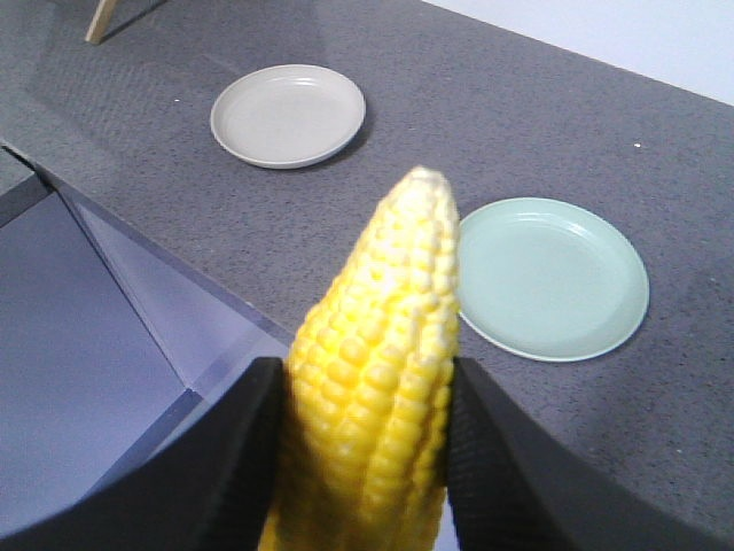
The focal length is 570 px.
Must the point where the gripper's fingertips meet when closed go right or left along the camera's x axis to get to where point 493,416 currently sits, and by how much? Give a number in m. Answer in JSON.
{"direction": "right", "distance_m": 0.020}

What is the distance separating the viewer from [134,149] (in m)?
0.735

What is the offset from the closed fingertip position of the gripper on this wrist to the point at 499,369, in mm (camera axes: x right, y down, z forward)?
(121, 73, 403)

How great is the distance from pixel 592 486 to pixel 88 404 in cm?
113.9

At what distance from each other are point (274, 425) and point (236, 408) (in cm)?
1.4

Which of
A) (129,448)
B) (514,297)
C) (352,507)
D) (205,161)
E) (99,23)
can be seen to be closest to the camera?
(352,507)

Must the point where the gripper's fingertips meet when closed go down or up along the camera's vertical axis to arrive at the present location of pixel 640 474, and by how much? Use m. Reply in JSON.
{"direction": "down", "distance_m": 0.147}

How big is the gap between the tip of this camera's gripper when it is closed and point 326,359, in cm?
1.7

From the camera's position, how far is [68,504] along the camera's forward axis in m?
1.141

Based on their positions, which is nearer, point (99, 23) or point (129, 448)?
point (99, 23)

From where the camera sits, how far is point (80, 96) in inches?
31.70

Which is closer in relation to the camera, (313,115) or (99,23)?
(313,115)

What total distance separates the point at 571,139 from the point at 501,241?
20.3cm

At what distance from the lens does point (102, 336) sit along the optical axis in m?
0.990

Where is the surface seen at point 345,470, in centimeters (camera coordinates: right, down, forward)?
(-0.4, 3.9, 10.5)

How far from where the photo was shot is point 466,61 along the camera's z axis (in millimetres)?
824

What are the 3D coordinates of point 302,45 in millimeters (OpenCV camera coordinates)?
(-102, -328, 868)

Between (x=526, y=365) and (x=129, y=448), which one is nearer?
(x=526, y=365)

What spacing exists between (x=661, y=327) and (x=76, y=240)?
77.9 cm

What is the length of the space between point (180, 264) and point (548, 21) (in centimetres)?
61.8

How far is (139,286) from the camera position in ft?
2.826

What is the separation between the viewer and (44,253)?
2.649 ft

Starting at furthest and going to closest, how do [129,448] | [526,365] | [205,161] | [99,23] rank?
[129,448]
[99,23]
[205,161]
[526,365]

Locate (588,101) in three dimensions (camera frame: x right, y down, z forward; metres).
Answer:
(0.293, -0.209, 0.755)

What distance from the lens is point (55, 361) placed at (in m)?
0.922

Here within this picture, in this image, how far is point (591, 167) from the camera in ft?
2.237

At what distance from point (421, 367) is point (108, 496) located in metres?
0.058
